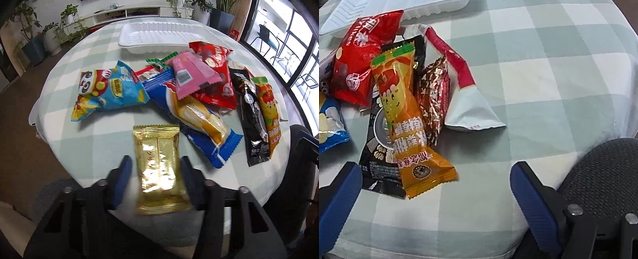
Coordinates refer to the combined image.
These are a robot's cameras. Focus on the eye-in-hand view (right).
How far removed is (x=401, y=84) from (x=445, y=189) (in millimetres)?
87

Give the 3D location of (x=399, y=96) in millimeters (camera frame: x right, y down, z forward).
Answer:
(-57, -24, 154)

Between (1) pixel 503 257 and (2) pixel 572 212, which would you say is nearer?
(2) pixel 572 212

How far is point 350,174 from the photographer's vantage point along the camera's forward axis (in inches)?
3.55

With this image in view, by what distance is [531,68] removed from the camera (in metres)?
0.218

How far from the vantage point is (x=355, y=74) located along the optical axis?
194 millimetres

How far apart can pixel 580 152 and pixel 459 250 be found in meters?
0.120

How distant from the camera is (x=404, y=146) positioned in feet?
0.513

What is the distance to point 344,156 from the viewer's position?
0.635 ft

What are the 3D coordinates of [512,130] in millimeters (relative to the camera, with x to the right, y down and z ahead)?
(29, 2, 187)

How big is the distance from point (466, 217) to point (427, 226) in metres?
0.031

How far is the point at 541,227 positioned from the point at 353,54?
0.221 m

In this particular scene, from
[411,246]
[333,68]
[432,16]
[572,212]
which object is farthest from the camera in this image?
[432,16]

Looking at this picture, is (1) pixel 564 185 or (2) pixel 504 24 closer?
(1) pixel 564 185

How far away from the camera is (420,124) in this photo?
161 millimetres

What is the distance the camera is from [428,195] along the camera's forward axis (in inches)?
6.53

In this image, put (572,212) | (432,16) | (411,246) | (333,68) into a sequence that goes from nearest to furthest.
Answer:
(572,212) → (411,246) → (333,68) → (432,16)

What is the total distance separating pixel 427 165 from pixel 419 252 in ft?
0.230

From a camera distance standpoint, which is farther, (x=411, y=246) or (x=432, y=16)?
(x=432, y=16)

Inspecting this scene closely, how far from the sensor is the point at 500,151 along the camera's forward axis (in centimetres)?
18.0

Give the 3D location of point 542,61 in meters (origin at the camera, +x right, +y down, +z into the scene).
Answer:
(0.070, -0.068, 0.221)

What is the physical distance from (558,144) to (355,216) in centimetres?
18.0

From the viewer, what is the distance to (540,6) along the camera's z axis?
0.891ft
